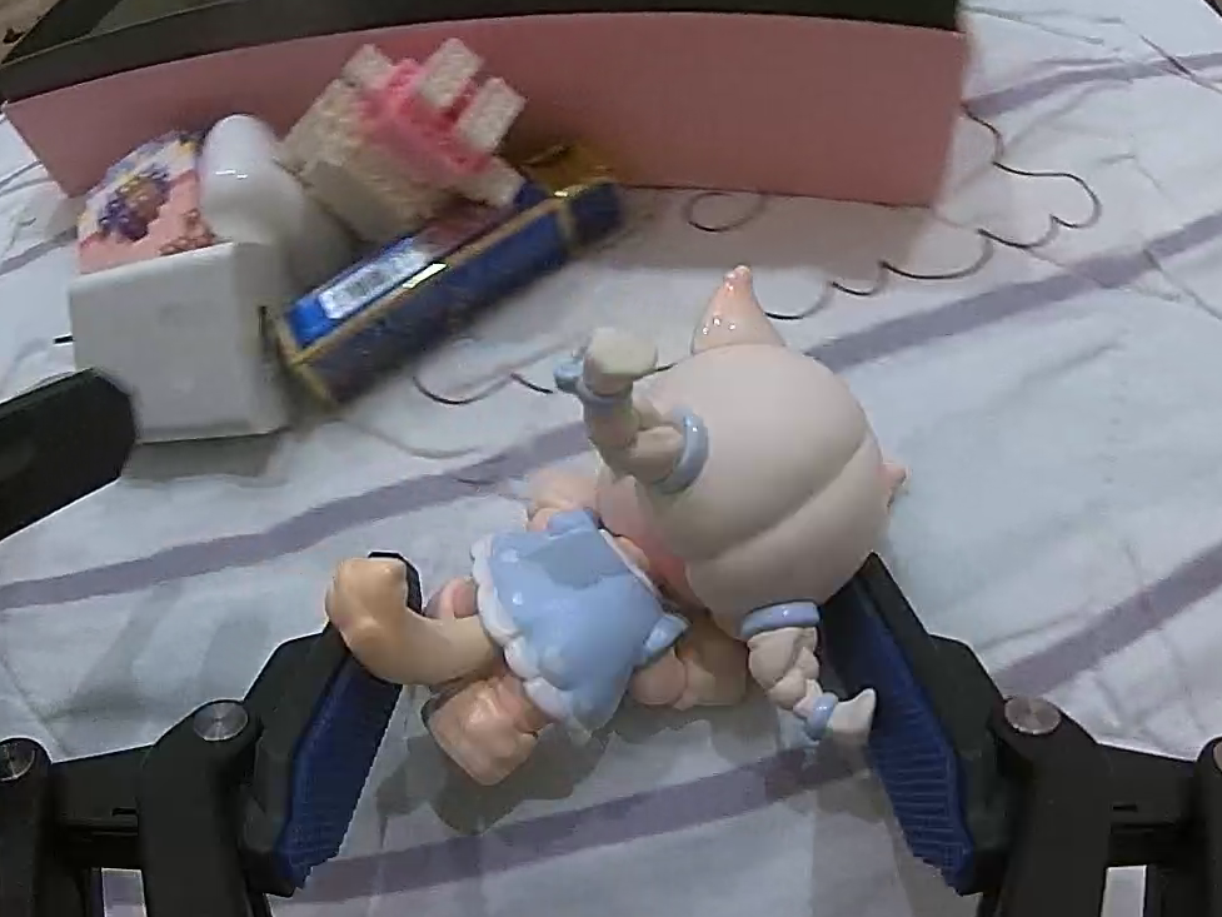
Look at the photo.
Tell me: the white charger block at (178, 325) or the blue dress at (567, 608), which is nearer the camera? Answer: blue dress
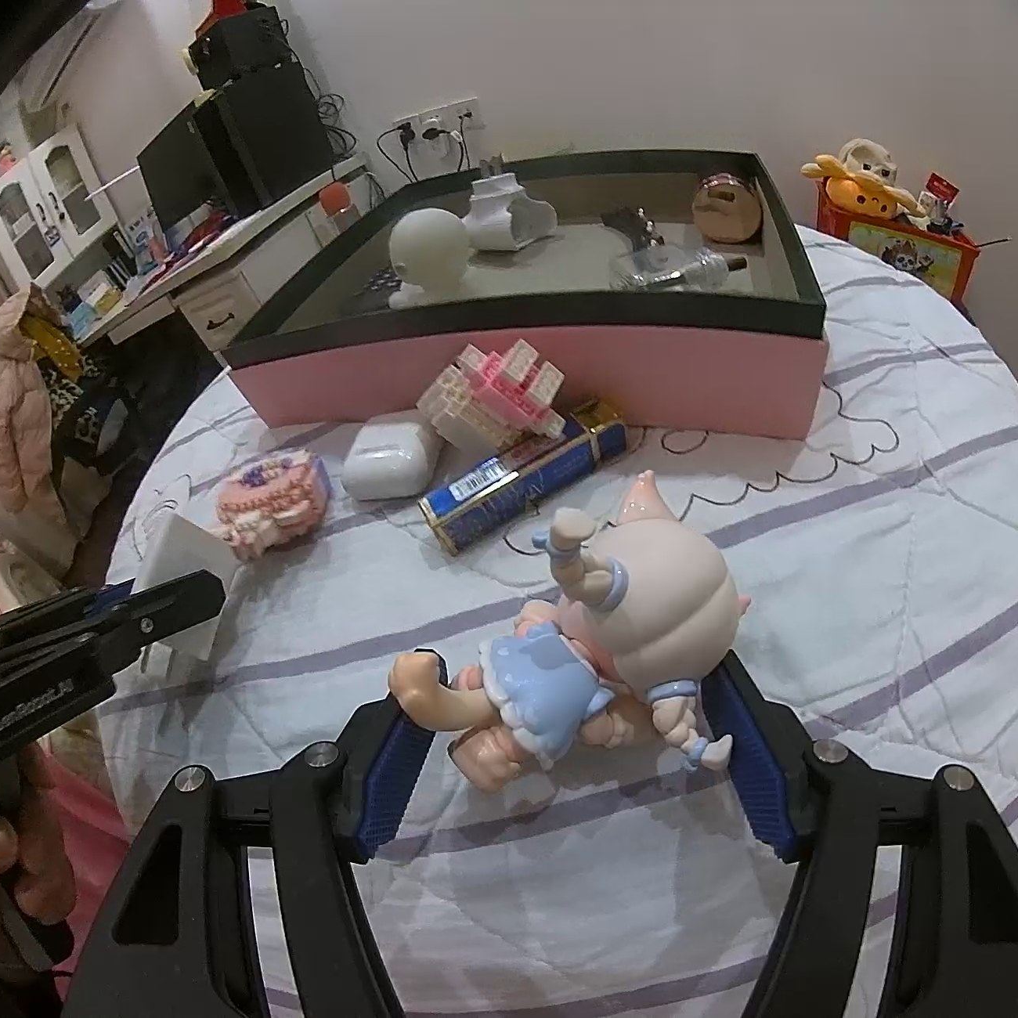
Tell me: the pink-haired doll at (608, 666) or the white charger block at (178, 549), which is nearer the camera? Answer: pink-haired doll
